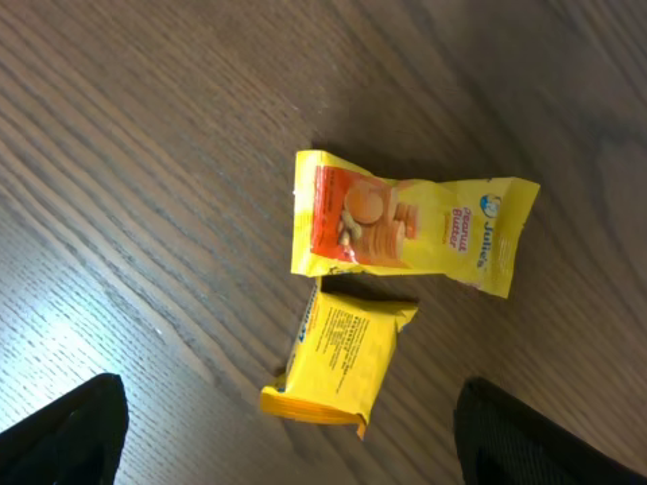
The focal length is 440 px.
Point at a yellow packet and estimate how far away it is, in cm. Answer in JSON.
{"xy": [379, 227], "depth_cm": 21.9}
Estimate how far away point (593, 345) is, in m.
0.266
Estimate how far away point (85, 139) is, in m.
0.230
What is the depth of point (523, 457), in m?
0.069
